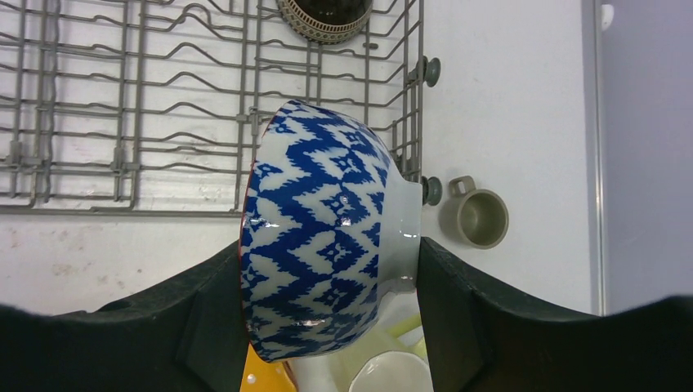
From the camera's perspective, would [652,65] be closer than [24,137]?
No

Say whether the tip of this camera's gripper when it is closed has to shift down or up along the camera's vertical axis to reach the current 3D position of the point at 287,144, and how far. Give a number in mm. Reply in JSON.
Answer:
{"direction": "up", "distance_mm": 35}

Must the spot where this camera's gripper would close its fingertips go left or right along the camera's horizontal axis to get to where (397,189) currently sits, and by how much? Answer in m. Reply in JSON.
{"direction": "right", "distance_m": 0.023}

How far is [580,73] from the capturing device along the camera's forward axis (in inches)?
19.81

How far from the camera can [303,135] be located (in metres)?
0.123

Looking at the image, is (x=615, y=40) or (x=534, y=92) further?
(x=615, y=40)

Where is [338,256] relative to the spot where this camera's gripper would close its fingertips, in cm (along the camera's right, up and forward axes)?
(0.1, -0.1, -3.6)

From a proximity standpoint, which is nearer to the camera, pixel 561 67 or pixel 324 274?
pixel 324 274

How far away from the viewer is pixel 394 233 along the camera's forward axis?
127 mm

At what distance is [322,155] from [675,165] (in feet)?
1.829

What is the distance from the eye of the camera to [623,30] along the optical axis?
52.8cm

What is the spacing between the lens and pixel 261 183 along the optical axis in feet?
0.367

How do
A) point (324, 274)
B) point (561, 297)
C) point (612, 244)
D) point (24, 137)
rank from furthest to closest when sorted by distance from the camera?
point (612, 244)
point (561, 297)
point (24, 137)
point (324, 274)

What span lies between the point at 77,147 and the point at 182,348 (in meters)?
0.362

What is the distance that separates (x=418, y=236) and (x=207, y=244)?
29.5 centimetres

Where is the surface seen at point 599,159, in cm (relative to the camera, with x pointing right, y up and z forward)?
(37.7, 5.3, 51.8)

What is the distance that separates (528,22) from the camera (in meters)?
0.484

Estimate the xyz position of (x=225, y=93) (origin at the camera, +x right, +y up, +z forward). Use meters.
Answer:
(-0.127, 0.110, 0.382)

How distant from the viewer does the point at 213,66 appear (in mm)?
379

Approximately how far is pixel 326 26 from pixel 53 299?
0.381 meters

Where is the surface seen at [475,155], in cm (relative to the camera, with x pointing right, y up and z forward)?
(16.8, 5.1, 45.4)

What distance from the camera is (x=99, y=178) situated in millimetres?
348

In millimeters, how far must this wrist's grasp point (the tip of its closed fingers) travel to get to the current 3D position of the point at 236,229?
255

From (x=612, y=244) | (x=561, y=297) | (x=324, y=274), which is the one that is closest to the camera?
(x=324, y=274)

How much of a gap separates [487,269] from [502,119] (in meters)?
0.197

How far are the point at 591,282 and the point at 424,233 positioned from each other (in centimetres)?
26.9

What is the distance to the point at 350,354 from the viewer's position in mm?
330
